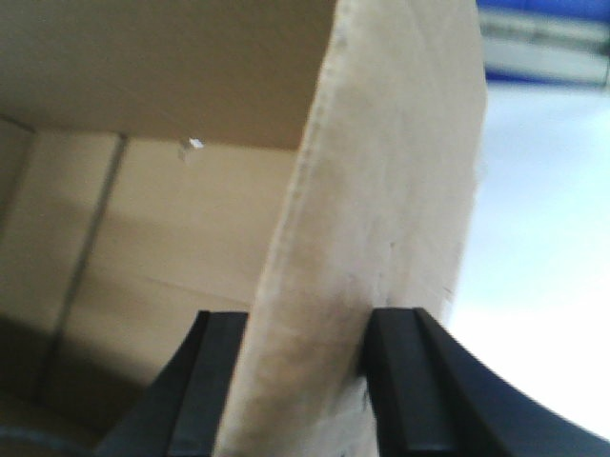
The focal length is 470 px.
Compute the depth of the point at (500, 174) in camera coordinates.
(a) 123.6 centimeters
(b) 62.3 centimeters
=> (b)
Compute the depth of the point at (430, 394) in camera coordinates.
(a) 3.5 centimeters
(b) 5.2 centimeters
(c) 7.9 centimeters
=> (c)
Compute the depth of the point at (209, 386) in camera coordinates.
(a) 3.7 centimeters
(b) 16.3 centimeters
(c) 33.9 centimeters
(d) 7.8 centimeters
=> (d)
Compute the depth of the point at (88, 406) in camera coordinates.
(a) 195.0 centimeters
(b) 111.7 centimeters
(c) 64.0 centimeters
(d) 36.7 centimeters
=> (d)
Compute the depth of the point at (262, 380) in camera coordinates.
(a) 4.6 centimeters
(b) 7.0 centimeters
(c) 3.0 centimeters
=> (b)
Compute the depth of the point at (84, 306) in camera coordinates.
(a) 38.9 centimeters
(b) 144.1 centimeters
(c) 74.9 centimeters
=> (a)
